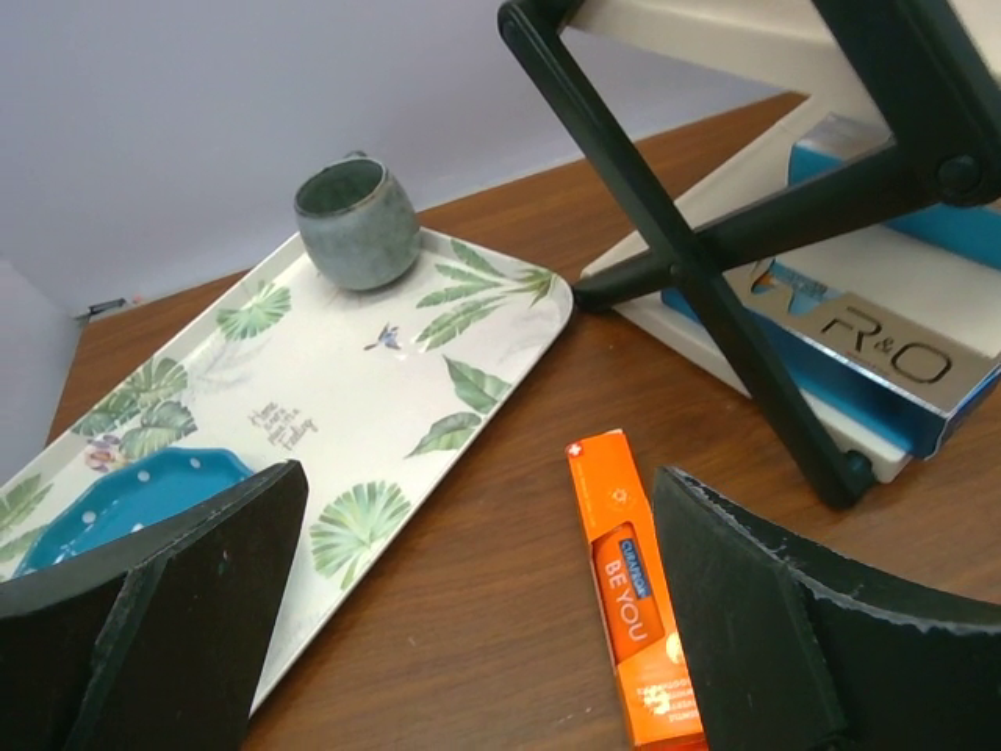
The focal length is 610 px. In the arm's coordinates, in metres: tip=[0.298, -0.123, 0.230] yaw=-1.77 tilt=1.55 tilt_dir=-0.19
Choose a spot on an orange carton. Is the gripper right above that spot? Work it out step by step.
Orange carton: at (645, 642)
Where the gripper would land: (587, 694)
Error right in the picture ≈ 0.033 m
Error up in the picture ≈ 0.015 m
Picture right, in the arm's axes = (cos(yaw), sin(yaw)) = (cos(-1.77), sin(-1.77)) = (-0.198, -0.980)
Picture up, in the arm's axes = (-sin(yaw), cos(yaw)) = (0.980, -0.198)
Move = error right × picture right + error up × picture up = 0.033 × (-0.198, -0.980) + 0.015 × (0.980, -0.198) = (0.008, -0.035) m
New position = tip + move = (0.298, -0.123) + (0.008, -0.035) = (0.306, -0.158) m
Distance to move = √(0.008² + (-0.035)²) = 0.036 m
Lined up (within 0.02 m)? 0.036 ≥ 0.02, so no
